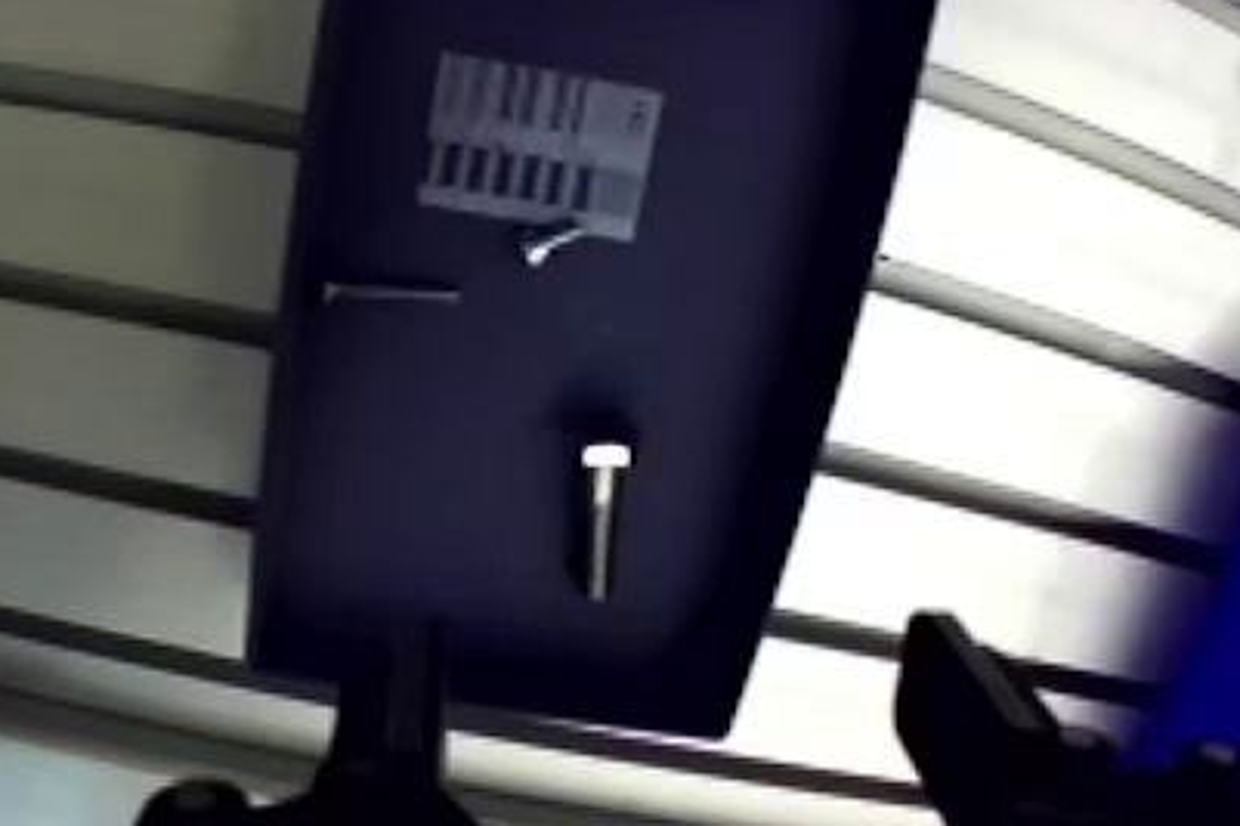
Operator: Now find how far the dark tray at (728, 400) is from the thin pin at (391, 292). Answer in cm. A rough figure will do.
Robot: About 9 cm apart.
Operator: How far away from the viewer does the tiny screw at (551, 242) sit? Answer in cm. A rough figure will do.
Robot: Roughly 26 cm.
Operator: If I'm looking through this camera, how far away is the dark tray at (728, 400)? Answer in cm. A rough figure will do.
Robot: It's 28 cm away.
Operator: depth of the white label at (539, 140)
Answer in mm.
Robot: Its depth is about 257 mm.
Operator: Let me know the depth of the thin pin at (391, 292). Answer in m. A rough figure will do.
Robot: It's 0.27 m away.
